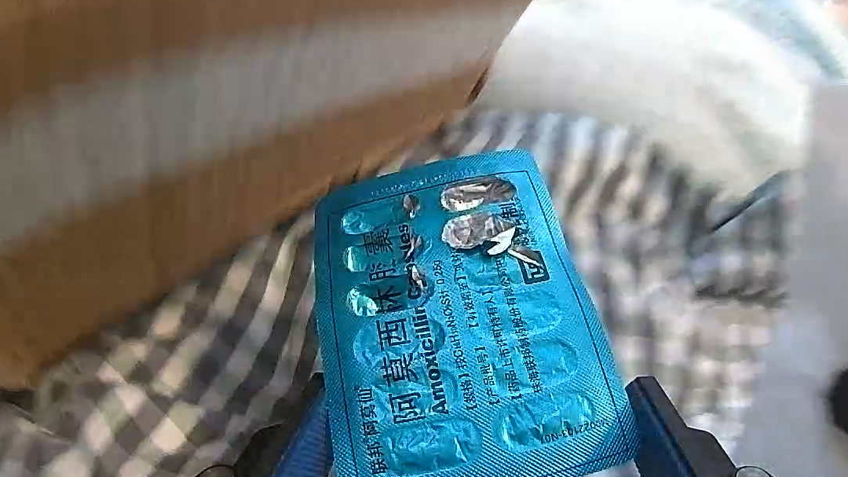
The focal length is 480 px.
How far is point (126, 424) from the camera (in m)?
0.091
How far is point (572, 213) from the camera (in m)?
0.240
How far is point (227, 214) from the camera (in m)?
0.128
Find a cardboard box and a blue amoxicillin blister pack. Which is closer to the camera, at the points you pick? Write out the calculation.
Cardboard box: at (85, 139), depth ≈ 6.2 cm
Blue amoxicillin blister pack: at (469, 366), depth ≈ 11.2 cm
Comparison: 6.2 < 11.2
Closer: cardboard box
